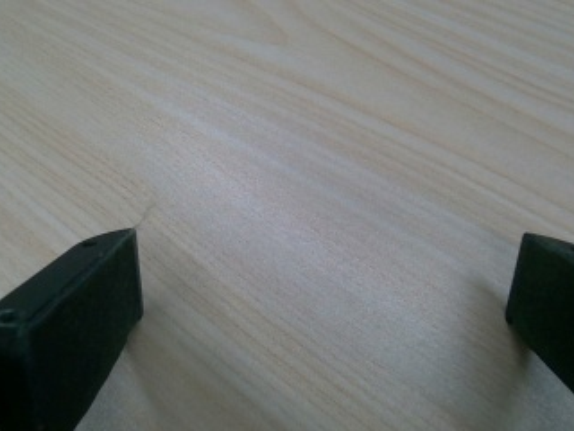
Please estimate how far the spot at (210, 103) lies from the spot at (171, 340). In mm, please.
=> about 76 millimetres
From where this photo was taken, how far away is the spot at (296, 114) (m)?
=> about 0.127 metres
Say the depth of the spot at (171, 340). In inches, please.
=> about 3.7 inches
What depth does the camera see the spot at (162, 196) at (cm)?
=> about 11.3 centimetres
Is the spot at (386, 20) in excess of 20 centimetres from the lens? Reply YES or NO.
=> NO
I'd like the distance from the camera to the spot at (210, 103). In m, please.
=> about 0.129 metres
